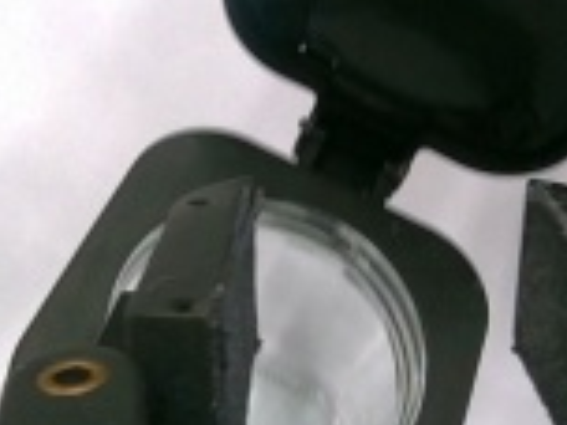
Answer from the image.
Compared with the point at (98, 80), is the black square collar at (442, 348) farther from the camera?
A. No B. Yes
A
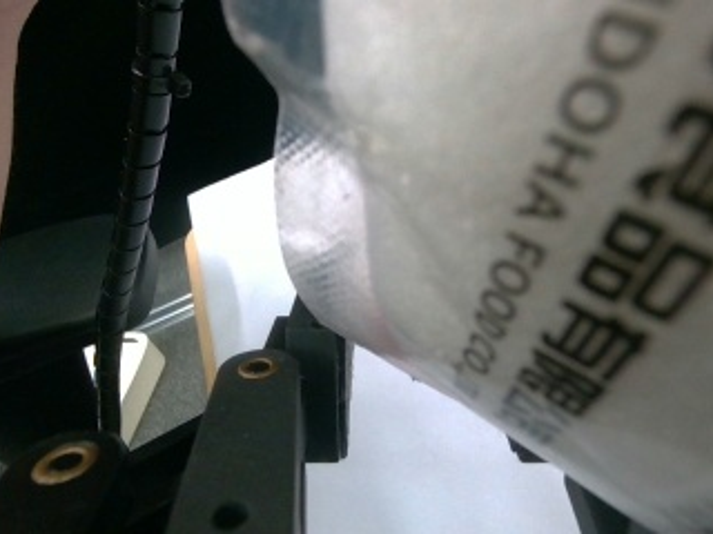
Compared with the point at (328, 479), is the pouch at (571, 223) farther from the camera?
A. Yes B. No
B
